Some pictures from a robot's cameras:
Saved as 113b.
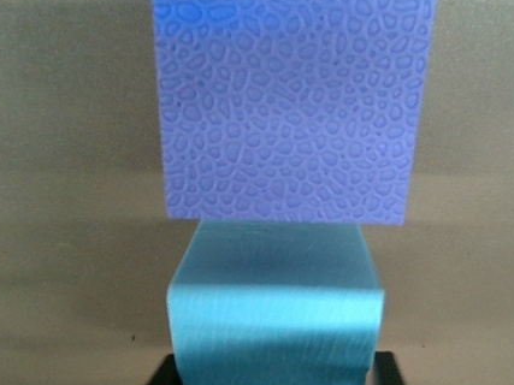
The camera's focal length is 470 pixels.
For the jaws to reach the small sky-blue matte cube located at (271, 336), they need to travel 0.0 cm left, 2.8 cm up and 3.2 cm back.
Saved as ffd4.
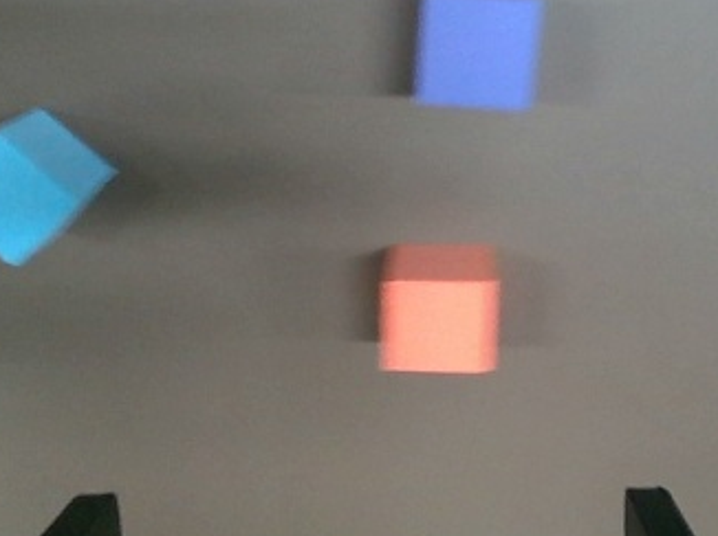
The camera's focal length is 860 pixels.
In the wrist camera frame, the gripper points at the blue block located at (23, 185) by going up.
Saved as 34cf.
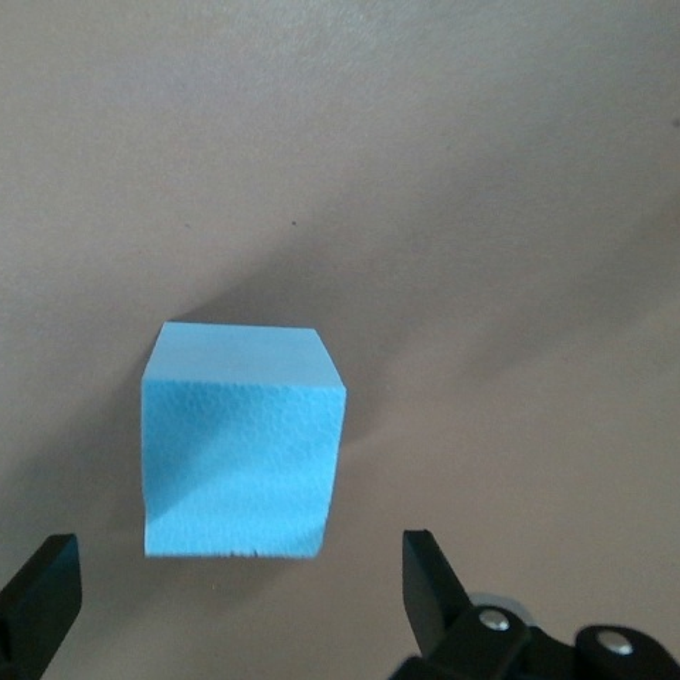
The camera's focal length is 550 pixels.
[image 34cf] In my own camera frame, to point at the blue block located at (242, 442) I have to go up.
